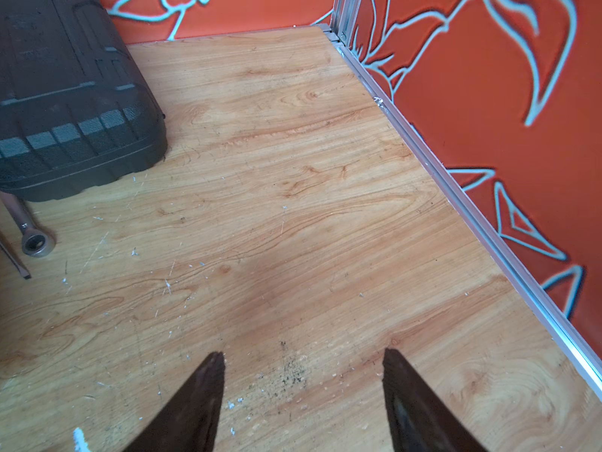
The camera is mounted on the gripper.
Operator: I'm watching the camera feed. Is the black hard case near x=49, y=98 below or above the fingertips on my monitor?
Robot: above
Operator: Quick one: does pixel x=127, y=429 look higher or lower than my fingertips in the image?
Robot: lower
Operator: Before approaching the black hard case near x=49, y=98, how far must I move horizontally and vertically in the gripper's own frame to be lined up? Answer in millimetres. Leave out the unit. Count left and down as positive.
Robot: (+207, -79)
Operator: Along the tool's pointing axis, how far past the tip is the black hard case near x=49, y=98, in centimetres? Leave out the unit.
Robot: 15.8
